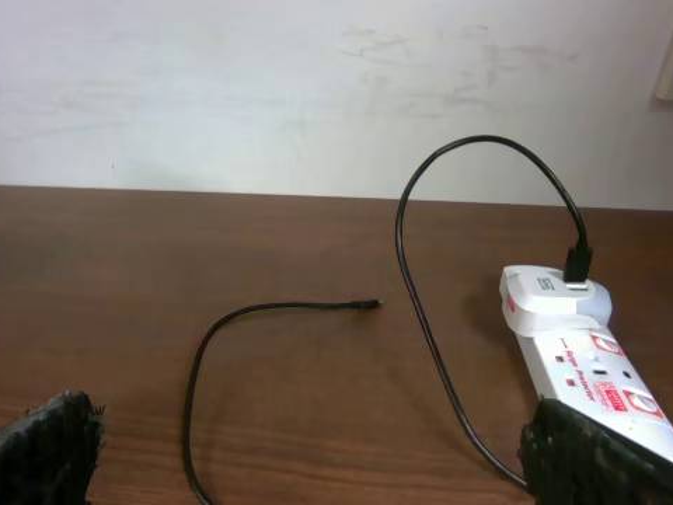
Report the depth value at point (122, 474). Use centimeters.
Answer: about 26.7 cm
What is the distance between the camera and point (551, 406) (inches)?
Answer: about 3.6 in
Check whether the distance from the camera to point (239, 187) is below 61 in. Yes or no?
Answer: yes
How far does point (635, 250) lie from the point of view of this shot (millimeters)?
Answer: about 533 mm
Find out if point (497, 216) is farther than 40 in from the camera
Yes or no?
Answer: no
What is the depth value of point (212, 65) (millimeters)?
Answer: about 555 mm
